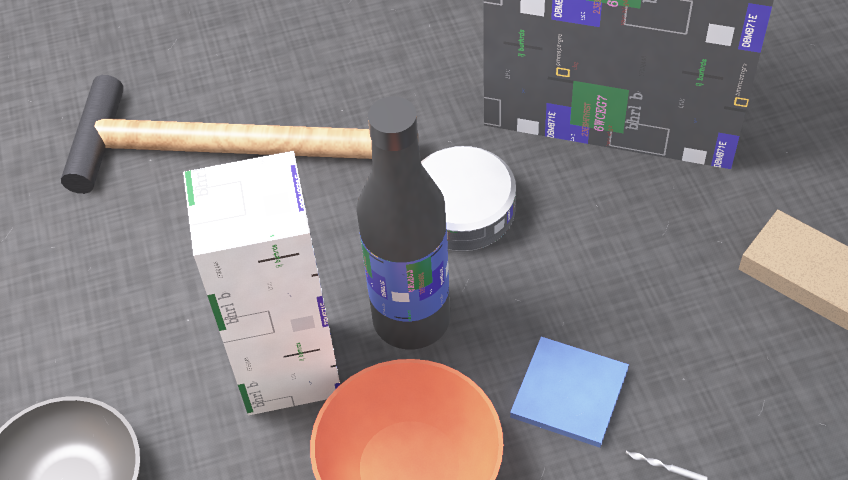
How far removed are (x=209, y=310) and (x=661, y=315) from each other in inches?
13.63

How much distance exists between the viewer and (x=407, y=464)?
0.865 m

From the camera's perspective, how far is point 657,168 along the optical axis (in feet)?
3.330

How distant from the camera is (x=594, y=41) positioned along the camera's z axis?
36.84 inches

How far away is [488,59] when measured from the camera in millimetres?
983

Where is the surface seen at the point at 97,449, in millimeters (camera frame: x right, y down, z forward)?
(-234, 150, 881)

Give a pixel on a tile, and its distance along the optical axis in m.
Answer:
(569, 391), 0.889 m

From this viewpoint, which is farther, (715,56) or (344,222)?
(344,222)

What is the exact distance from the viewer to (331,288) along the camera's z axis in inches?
37.77

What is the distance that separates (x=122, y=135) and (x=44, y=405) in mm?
259

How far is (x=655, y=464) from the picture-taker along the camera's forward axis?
2.815ft

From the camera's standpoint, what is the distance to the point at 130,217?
1.009 m

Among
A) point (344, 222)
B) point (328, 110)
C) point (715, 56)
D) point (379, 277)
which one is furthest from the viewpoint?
point (328, 110)

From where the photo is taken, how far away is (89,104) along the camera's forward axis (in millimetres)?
1050

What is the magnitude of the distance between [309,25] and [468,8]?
5.78 inches

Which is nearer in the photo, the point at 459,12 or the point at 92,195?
the point at 92,195

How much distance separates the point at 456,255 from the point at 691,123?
0.214 meters

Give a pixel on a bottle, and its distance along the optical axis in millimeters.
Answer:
(403,233), 808 millimeters

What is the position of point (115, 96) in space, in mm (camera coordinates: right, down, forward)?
(-266, -124, 1062)
